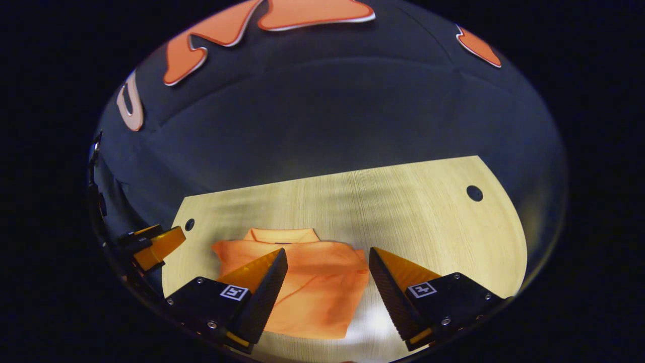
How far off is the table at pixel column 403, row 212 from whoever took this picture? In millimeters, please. about 308 millimeters
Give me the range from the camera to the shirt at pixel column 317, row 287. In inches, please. about 9.1 inches
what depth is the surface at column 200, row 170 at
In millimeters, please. about 379 millimeters
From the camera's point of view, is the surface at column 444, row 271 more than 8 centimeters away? yes
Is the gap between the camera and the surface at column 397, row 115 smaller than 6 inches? no
